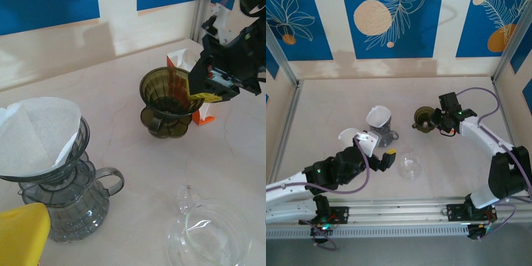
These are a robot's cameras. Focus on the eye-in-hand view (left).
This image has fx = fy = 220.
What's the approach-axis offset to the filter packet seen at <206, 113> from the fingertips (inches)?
Roughly 16 in.
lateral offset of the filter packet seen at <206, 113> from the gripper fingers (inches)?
5 in to the right.
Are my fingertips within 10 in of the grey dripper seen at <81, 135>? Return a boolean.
True
